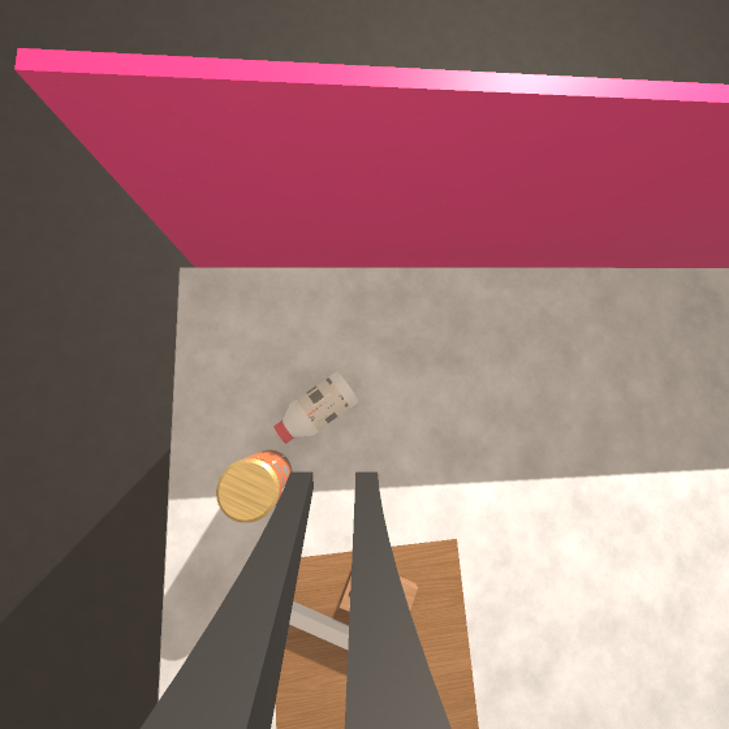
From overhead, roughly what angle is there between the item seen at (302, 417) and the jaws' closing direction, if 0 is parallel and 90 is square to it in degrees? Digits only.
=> 36
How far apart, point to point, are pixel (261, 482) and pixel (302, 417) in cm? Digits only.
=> 10.4
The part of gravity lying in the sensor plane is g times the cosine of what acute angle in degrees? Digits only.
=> 80
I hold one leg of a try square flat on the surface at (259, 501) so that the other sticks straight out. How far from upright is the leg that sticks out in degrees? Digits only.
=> 0
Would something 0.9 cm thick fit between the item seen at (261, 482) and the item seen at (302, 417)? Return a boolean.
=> true
